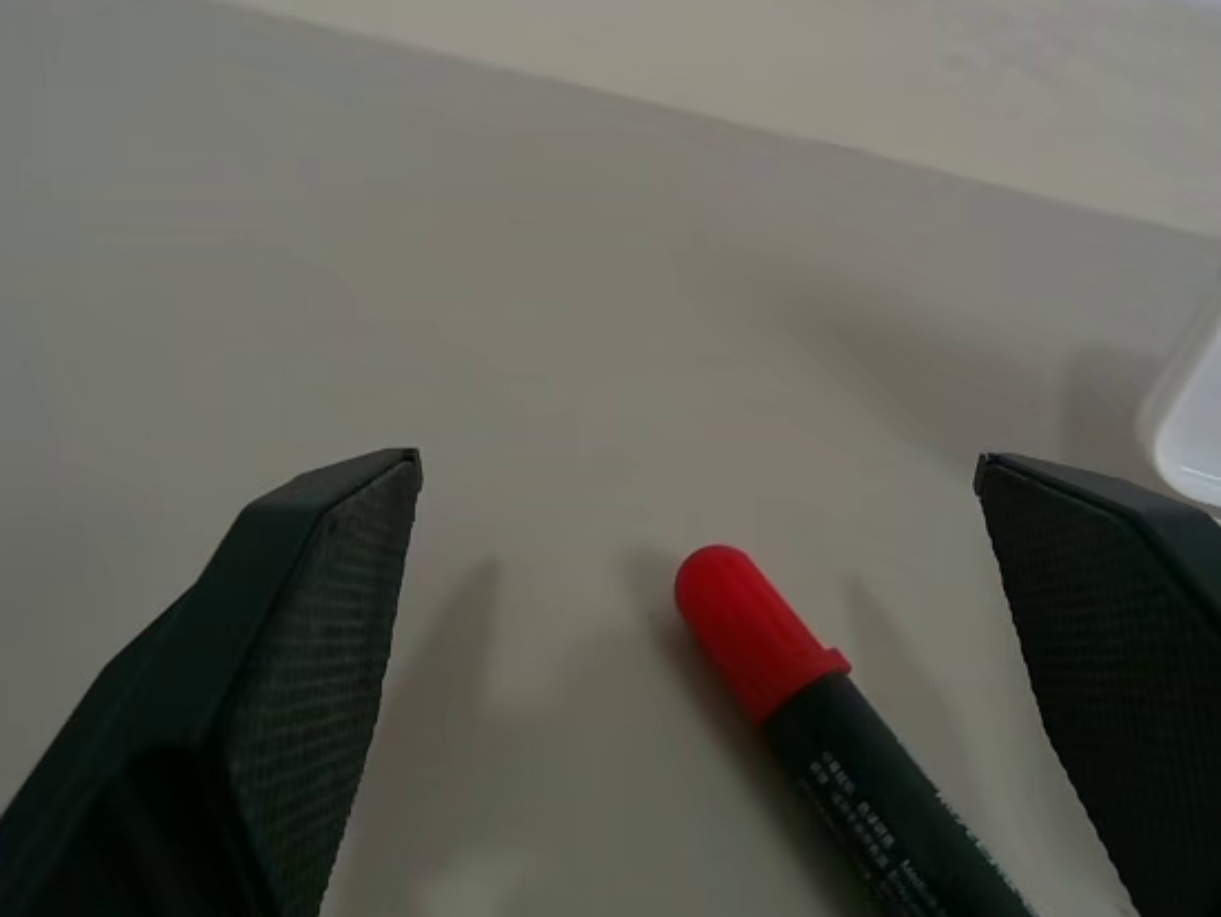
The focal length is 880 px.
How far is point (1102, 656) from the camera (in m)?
0.076
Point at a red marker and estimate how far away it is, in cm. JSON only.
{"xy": [931, 882], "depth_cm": 11.9}
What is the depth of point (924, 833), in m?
0.122
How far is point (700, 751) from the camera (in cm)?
13.3
